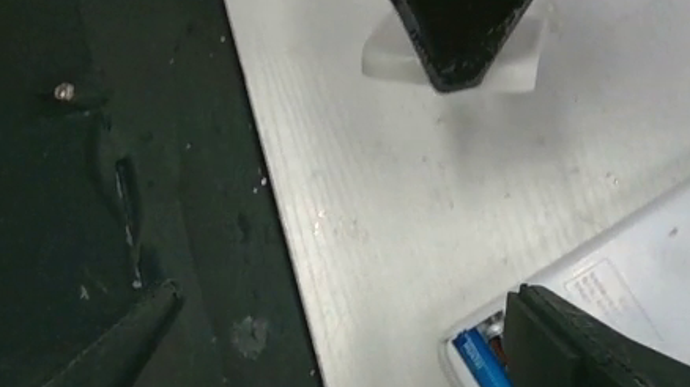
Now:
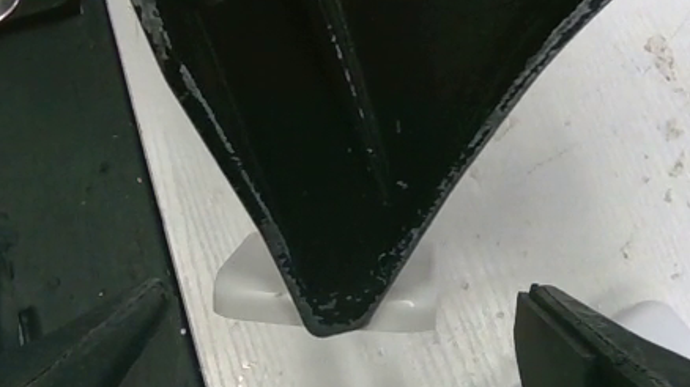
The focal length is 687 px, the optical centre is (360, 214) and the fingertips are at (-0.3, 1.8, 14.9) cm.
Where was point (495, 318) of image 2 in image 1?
[569, 173]
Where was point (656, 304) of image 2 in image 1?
out of view
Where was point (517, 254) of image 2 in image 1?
[595, 111]
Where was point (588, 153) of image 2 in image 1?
[678, 6]
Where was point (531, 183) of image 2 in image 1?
[614, 38]
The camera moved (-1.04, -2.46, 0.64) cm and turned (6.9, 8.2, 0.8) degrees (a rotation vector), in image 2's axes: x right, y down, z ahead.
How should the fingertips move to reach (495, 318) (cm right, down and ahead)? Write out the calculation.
In image 1: (569, 173)
Lens distortion: small
Without the rotation = (569, 173) rotated by (-6.9, -8.2, -0.8) degrees = (465, 254)
Disparity in y = 254 - 318 = -64 px
Pixels from centre = 254 - 214 = 40 px
Depth = (focal length * move down - pixels from centre * move ahead) / disparity = (687 * (-2.46) - 40 * 0.64) / (-64) = (-1690.02 - 25.6) / (-64) = -1715.62 / (-64) = 26.8 cm
Right of the camera = (x - centre x) * depth / focal length = (495 - 360) * 26.8 / 687 = 5.3 cm
Down from the camera = (y - centre y) * depth / focal length = (318 - 214) * 26.8 / 687 = 4.1 cm
Offset = (right, down, depth) - fingertips = (5.3, 4.1, 26.8) - (-0.3, 1.8, 14.9) = (5.6, 2.3, 11.9) cm
Between the fingers? no
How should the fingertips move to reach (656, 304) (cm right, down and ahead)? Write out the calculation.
In image 1: out of view, so can't triangulate
Depth ≈ 25.4 cm
Right of the camera = (x - centre x) * depth / focal length = (656 - 360) * 25.4 / 687 = 10.9 cm
Down from the camera = (y - centre y) * depth / focal length = (304 - 214) * 25.4 / 687 = 3.3 cm
Offset = (right, down, depth) - fingertips = (10.9, 3.3, 25.4) - (-0.3, 1.8, 14.9) = (11.2, 1.5, 10.5) cm
Between the fingers? no
